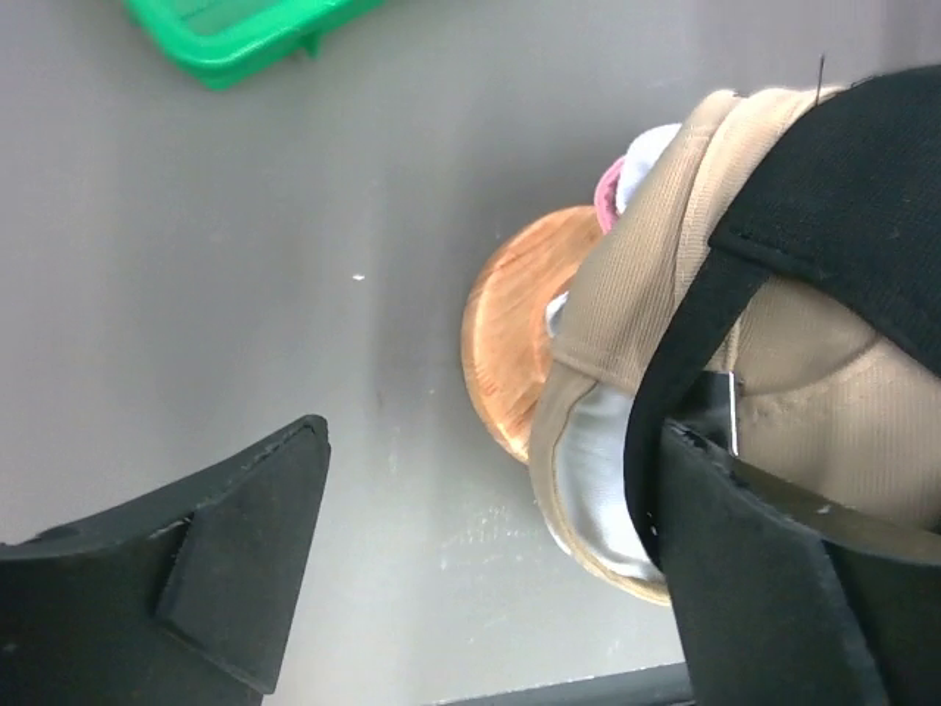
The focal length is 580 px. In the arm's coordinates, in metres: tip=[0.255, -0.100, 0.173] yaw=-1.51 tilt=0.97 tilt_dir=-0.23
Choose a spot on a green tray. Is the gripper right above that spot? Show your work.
Green tray: pixel (221, 40)
Going straight down, the gripper lands at: (370, 404)
Gap right in the picture ≈ -0.070 m
Gap up in the picture ≈ 0.139 m
Picture right, in the arm's axes = (cos(yaw), sin(yaw)) = (cos(-1.51), sin(-1.51)) = (0.061, -0.998)
Picture up, in the arm's axes = (-sin(yaw), cos(yaw)) = (0.998, 0.061)
Move = gap right × picture right + gap up × picture up = -0.070 × (0.061, -0.998) + 0.139 × (0.998, 0.061) = (0.134, 0.078) m
New position = tip + move = (0.255, -0.100) + (0.134, 0.078) = (0.389, -0.022) m
Distance to move = √(0.134² + 0.078²) = 0.155 m
Lined up (within 0.02 m)? 0.155 ≥ 0.02, so no
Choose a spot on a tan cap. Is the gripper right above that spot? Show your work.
Tan cap: pixel (838, 408)
Going straight down, the gripper lands at: (370, 404)
Gap right in the picture ≈ 0.066 m
Gap up in the picture ≈ 0.005 m
Picture right, in the arm's axes = (cos(yaw), sin(yaw)) = (cos(-1.51), sin(-1.51)) = (0.061, -0.998)
Picture up, in the arm's axes = (-sin(yaw), cos(yaw)) = (0.998, 0.061)
Move = gap right × picture right + gap up × picture up = 0.066 × (0.061, -0.998) + 0.005 × (0.998, 0.061) = (0.009, -0.066) m
New position = tip + move = (0.255, -0.100) + (0.009, -0.066) = (0.264, -0.166) m
Distance to move = √(0.009² + (-0.066)²) = 0.067 m
Lined up (within 0.02 m)? 0.067 ≥ 0.02, so no
